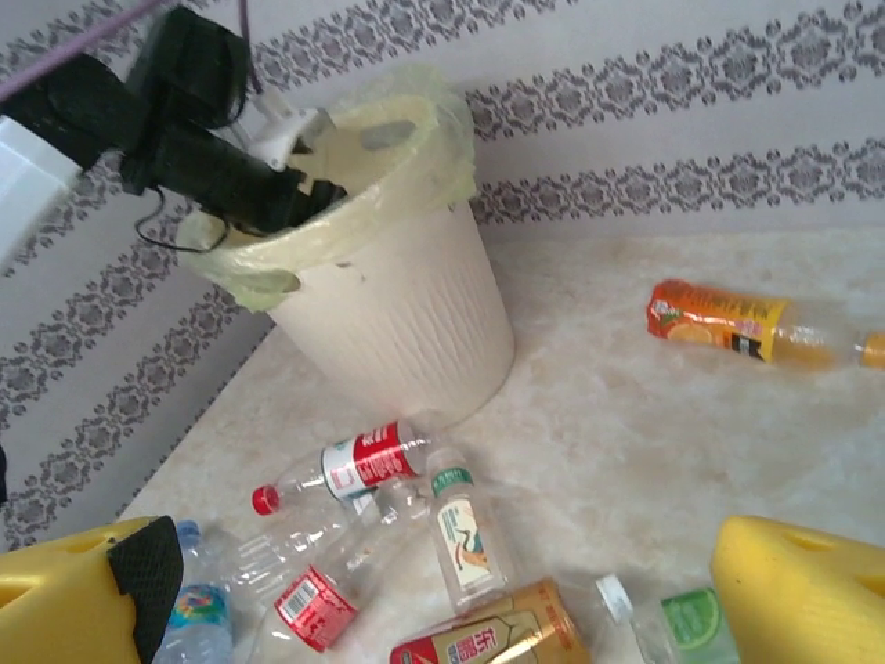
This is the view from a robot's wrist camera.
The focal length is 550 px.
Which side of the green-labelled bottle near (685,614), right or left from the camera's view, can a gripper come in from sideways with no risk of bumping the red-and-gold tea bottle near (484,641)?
right
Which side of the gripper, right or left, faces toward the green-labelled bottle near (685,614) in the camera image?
right
